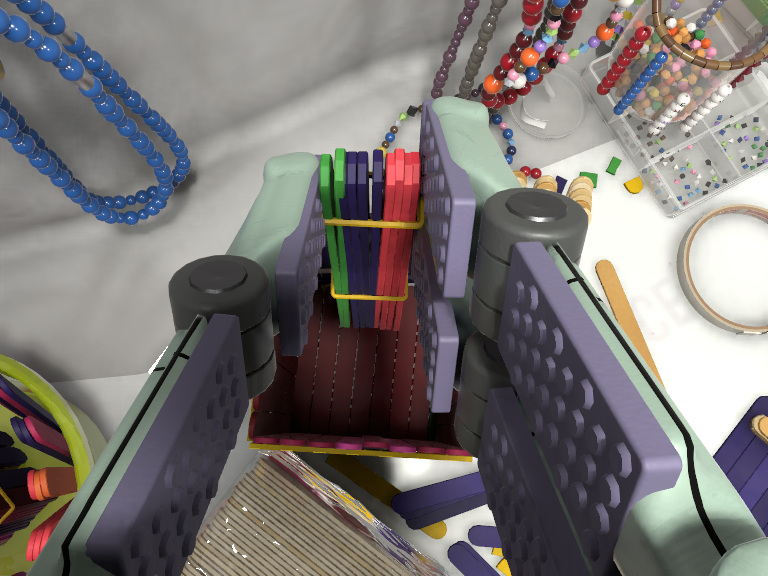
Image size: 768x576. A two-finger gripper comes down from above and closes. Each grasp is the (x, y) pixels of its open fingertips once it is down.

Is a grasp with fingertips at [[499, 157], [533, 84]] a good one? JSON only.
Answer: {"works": true}

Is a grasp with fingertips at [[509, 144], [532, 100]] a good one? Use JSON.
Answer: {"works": true}

